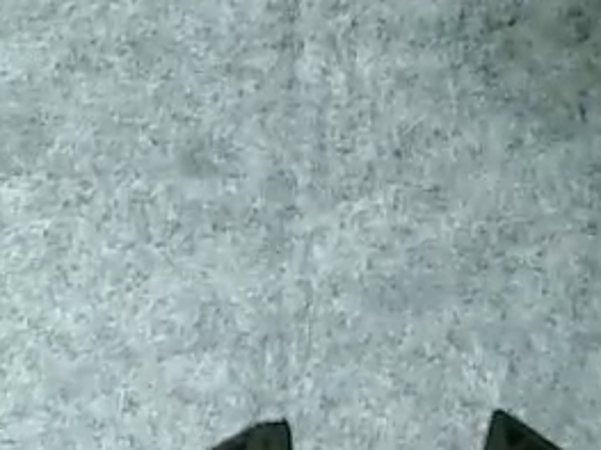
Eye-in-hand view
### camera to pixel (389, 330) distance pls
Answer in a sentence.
It's roughly 21.4 centimetres from the lens.

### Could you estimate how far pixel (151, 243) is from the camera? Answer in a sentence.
The depth is 21.0 centimetres.

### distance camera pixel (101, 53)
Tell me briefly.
Around 19.8 centimetres.

